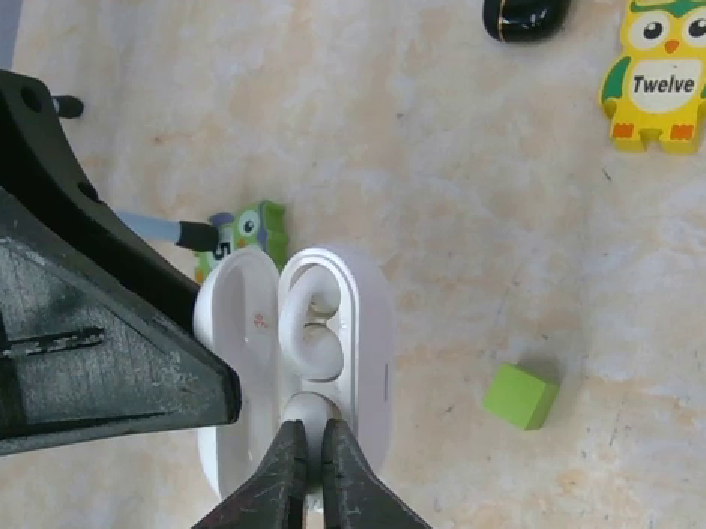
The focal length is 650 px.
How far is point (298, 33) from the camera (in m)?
0.44
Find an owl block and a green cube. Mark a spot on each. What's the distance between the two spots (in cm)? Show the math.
Owl block: pixel (666, 87), depth ≈ 29.1 cm
Green cube: pixel (520, 392), depth ≈ 30.9 cm
Offset across the image ≈ 15.2 cm
Depth offset = 30.9 - 29.1 = 1.8 cm
Distance = √(offset across the image² + depth offset²) = √(15.2² + 1.8²) = 15.3 cm
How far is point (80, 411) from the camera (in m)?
0.16
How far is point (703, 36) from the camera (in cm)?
28.5
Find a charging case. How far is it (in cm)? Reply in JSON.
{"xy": [311, 376], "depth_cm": 15.4}
